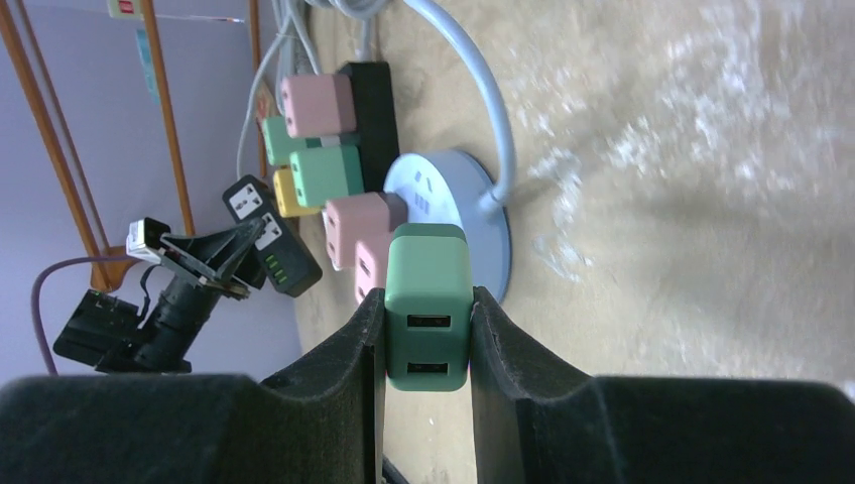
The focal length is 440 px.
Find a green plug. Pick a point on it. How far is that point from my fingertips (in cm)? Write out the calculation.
Where the fingertips would meet: pixel (430, 294), depth: about 15.0 cm
Green plug: pixel (429, 276), depth: about 13.0 cm
Forward = object depth - fingertip depth = 13.0 - 15.0 = -2.0 cm
Right of the fingertips: about 0.0 cm
Down from the fingertips: about -0.7 cm
Total distance = sqrt(forward^2 + right^2 + down^2) = sqrt((-2.0)^2 + 0.0^2 + (-0.7)^2) = 2.1 cm
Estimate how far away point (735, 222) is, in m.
0.136
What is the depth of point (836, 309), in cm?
11.7
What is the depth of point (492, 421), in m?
0.076
